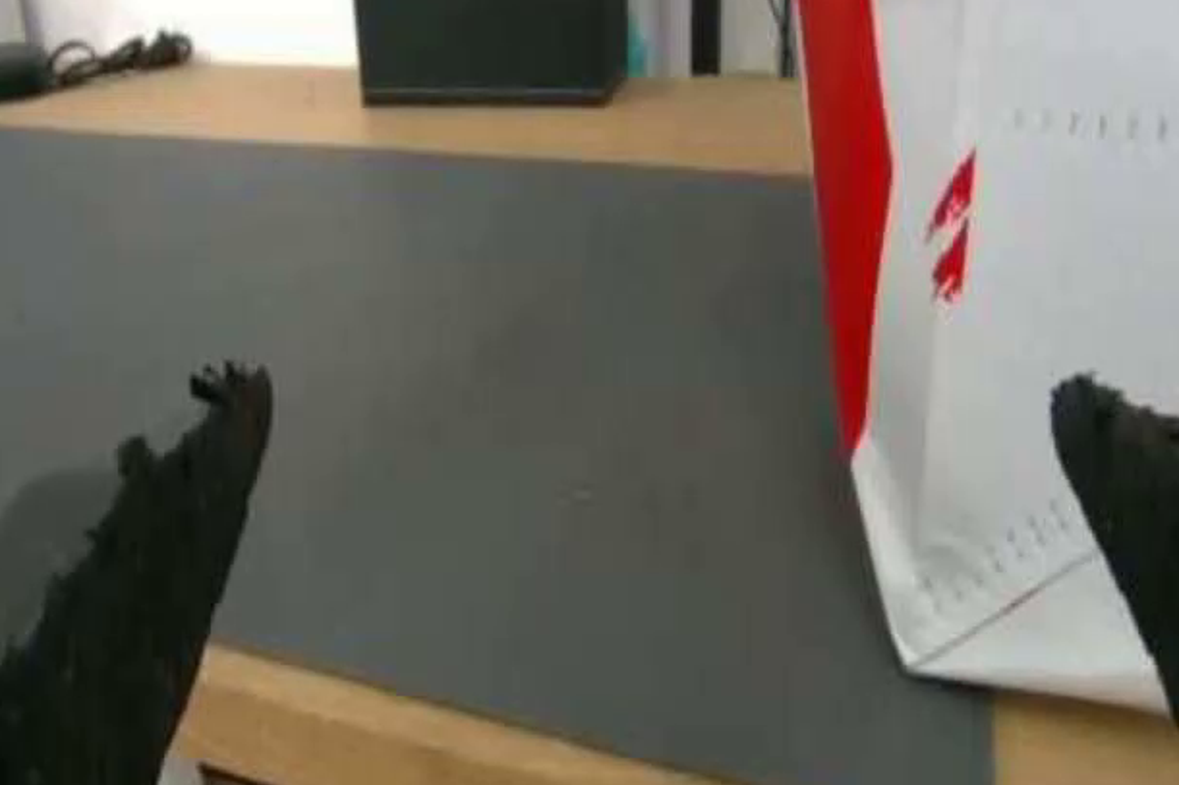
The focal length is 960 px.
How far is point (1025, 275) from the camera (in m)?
0.204
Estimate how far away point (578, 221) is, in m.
0.538
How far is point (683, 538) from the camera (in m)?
0.306
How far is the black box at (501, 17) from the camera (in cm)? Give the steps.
Actual size ≈ 21.1 cm
Edges: (355, 20), (624, 15)
Size in the image = √((624 − 355)² + (20 − 15)²) = 269 px
Distance from the camera = focal length × actual size / size in the image = 960 × 21.1 / 269 = 75.3 cm
